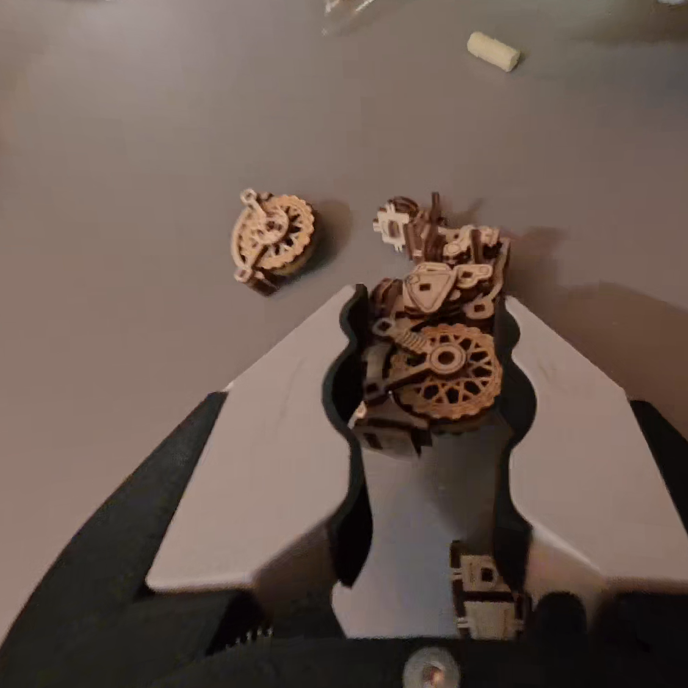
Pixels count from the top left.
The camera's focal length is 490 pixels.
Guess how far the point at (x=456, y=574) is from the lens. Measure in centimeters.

~13.5 cm

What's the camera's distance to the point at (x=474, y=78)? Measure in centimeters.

~22.8 cm

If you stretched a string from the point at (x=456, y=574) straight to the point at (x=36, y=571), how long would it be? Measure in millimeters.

~155 mm

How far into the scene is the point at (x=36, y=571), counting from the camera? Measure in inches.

~8.0 in

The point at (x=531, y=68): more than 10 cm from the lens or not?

yes

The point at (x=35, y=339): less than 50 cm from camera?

yes

